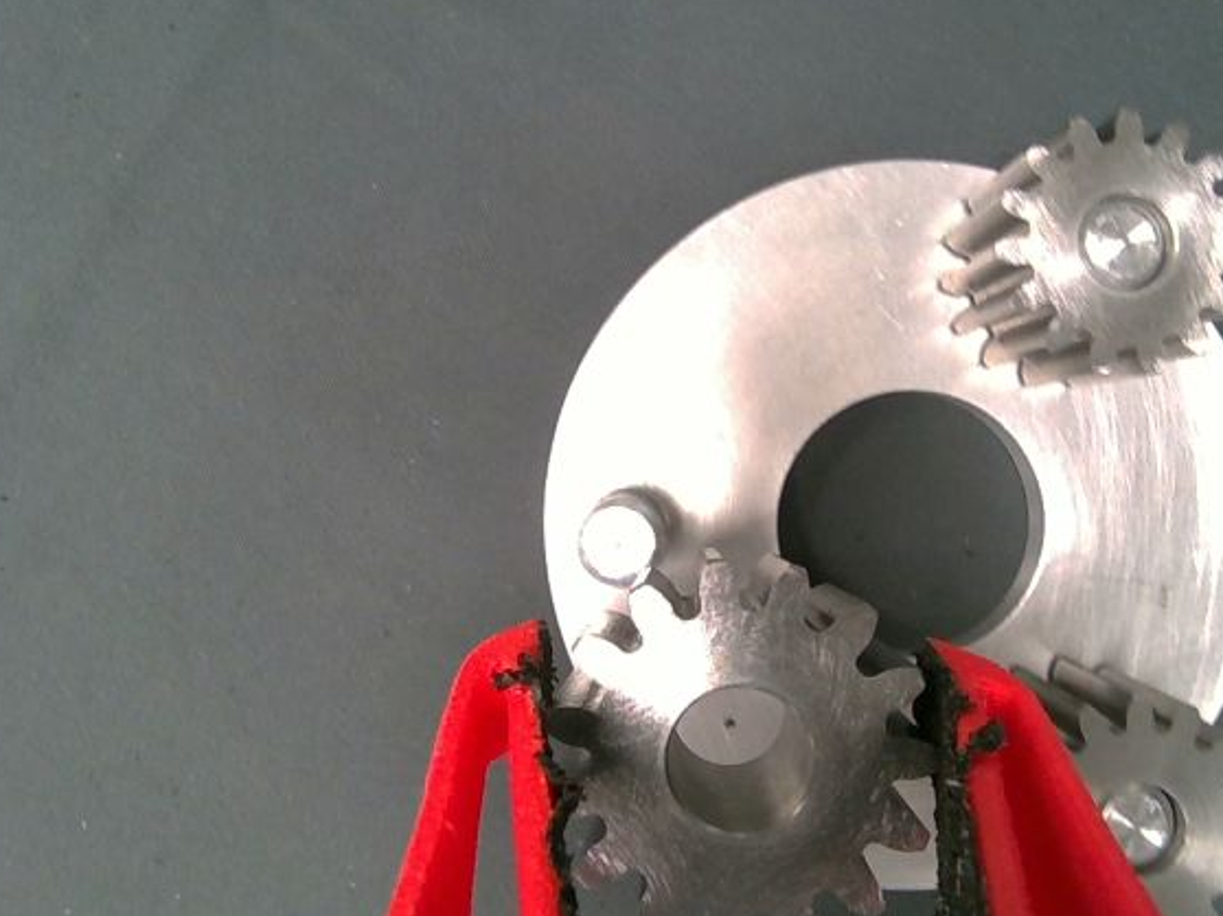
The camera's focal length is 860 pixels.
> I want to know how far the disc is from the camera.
~158 mm
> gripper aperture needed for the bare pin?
~12 mm
